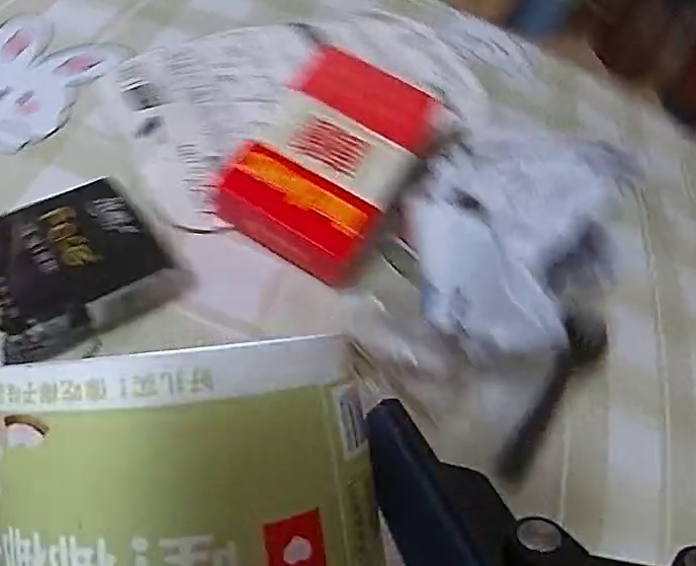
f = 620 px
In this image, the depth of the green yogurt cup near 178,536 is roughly 3 in.
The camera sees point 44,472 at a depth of 3 in.
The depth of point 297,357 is 4 in.
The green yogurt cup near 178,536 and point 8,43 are 11 in apart.
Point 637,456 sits 10 in from the camera.
